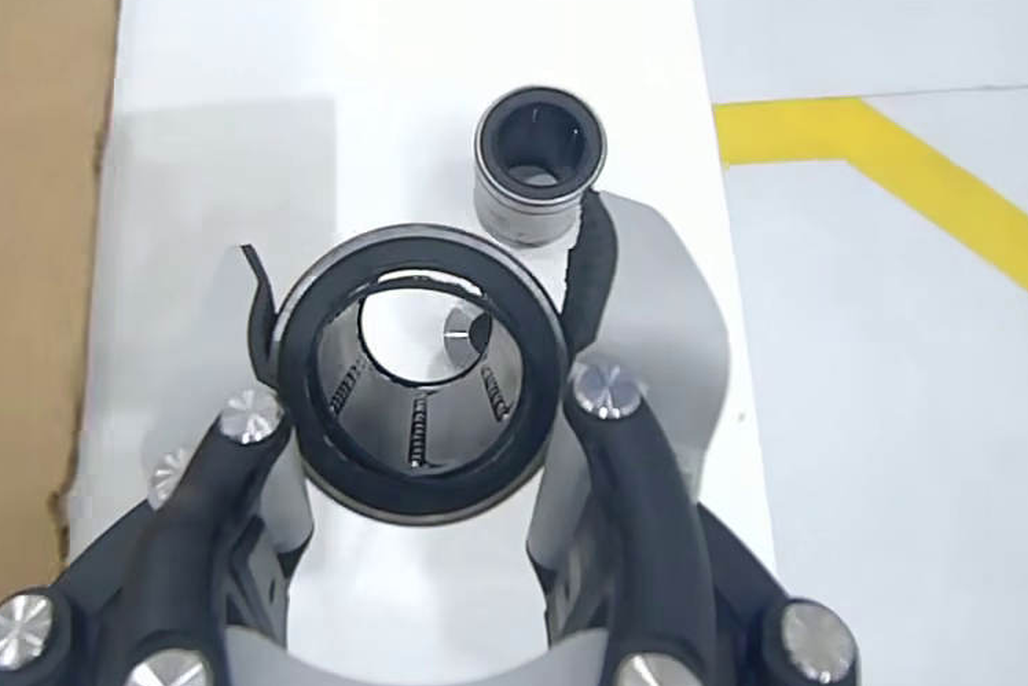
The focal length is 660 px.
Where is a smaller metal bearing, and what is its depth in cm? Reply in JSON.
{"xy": [528, 161], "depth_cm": 27.8}
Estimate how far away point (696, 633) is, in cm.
6.2
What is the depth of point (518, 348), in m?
0.104
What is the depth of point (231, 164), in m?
0.338
